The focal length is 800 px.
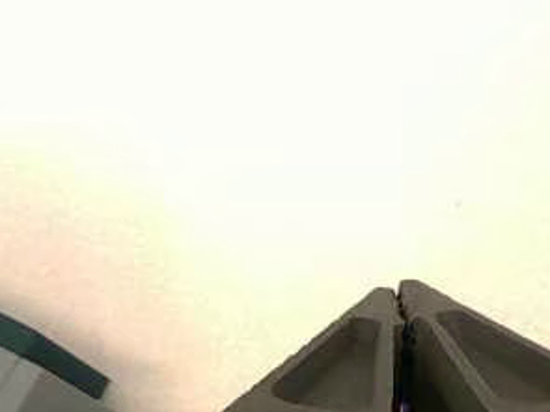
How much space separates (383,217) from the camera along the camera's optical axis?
38.1 cm

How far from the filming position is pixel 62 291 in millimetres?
398

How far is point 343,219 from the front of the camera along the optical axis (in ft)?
1.263

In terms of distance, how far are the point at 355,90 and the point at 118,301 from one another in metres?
0.159

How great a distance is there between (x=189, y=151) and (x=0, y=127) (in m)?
0.110

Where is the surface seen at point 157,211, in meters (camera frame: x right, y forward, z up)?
(-0.057, 0.407, -0.002)

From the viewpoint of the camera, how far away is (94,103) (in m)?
0.444

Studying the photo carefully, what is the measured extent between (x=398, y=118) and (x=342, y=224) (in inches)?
2.57

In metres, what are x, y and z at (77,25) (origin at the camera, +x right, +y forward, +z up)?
(-0.113, 0.471, 0.106)

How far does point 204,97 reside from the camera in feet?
1.418

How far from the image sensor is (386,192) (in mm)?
386

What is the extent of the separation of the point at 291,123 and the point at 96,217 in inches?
4.32

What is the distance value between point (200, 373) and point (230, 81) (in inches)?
6.25

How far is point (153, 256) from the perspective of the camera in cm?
39.6

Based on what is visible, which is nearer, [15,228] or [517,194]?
[517,194]

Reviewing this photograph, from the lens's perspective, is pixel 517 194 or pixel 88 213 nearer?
pixel 517 194

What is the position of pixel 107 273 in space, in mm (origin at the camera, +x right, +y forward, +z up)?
(-80, 397, -32)

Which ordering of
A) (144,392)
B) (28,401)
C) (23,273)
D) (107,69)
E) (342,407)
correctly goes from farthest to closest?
(107,69)
(23,273)
(144,392)
(28,401)
(342,407)

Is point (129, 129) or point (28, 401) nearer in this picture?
point (28, 401)

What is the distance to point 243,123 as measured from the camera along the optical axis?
1.378ft

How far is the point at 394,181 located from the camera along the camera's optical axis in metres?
0.388

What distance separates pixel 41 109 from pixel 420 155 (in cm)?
21.0

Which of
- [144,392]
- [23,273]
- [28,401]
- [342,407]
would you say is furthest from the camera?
[23,273]
